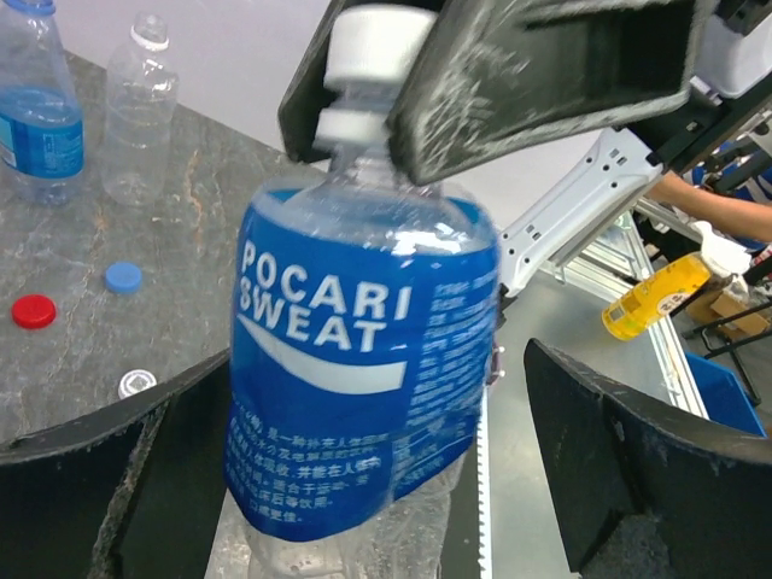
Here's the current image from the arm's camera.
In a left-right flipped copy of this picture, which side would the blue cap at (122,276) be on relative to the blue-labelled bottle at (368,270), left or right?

Right.

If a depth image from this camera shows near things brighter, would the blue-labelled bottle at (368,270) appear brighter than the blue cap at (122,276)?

Yes.

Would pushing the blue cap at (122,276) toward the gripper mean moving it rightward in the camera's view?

Yes.

